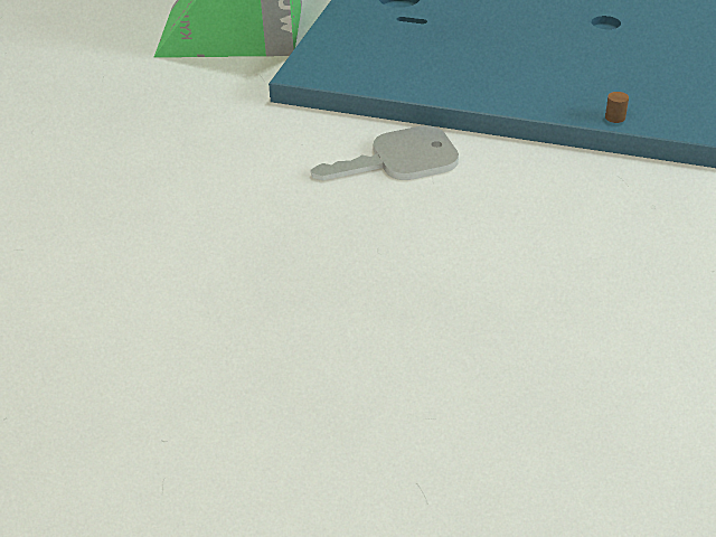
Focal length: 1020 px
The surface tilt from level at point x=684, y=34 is 0°.
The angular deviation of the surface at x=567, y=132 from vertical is 1°.
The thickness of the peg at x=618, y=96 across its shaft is 0.7 cm.
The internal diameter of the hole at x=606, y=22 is 1.2 cm.
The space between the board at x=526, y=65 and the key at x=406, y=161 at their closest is 0.4 cm.
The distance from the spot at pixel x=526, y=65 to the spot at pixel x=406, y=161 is 7.5 cm.
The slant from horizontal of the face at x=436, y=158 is 0°.
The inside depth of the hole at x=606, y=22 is 0.4 cm.
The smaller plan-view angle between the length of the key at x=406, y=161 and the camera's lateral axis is 18°.
